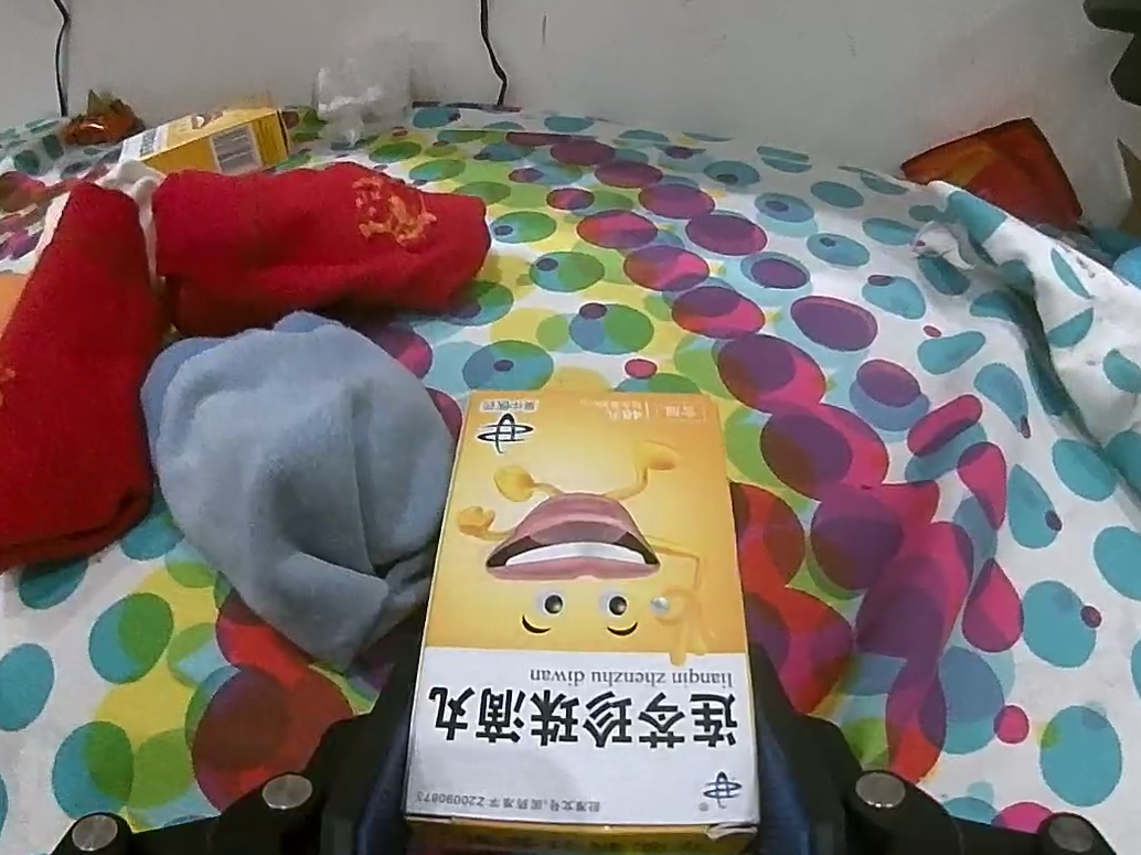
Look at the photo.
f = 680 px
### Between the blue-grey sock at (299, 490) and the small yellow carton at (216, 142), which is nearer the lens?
the blue-grey sock

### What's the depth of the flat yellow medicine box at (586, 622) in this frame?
4 inches

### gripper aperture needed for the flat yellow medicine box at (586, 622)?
2 inches

